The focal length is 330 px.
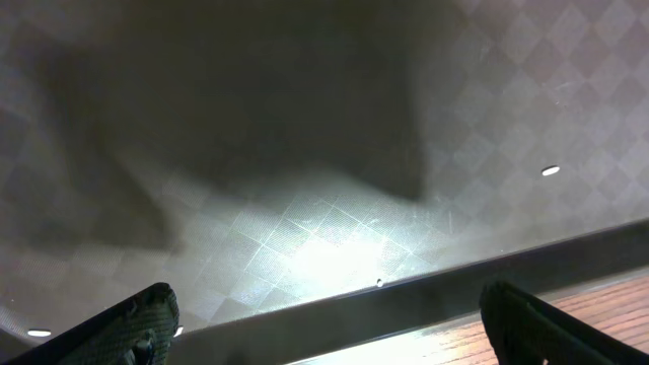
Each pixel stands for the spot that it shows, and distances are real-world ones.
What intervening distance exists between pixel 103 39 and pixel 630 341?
266 mm

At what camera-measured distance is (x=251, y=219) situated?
0.113m

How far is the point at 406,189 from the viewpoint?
0.388ft

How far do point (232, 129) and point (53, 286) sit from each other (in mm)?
81

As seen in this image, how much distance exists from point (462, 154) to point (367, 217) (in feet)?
0.134

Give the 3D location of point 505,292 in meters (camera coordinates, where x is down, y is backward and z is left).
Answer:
(0.028, -0.085, -0.046)

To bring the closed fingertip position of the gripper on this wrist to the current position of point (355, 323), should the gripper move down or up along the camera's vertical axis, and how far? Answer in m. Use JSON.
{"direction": "down", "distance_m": 0.020}

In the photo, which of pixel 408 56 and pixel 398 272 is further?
pixel 398 272

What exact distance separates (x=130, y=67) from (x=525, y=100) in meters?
0.127

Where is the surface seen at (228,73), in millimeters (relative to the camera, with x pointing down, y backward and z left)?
(-32, -97, 29)

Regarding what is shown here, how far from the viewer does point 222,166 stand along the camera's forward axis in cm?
10.5

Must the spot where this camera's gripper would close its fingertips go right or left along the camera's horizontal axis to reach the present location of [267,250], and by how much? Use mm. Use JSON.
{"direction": "left", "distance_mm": 20}

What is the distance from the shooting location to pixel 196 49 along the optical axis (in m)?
0.093

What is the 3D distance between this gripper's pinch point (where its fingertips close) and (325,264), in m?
0.028

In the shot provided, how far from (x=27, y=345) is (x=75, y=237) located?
46mm

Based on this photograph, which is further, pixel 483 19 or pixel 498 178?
pixel 498 178

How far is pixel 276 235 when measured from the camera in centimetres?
11.6

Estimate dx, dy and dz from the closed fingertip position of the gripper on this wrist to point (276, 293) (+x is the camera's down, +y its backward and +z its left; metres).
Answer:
(0.008, -0.029, 0.018)

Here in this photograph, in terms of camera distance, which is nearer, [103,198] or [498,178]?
[103,198]

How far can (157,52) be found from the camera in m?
0.092

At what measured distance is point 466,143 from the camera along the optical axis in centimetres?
11.6

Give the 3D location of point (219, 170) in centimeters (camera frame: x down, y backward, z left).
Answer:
(-0.4, -10.5, 3.4)

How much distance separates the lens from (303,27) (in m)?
0.096

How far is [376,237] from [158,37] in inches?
3.74

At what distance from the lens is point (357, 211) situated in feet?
0.387
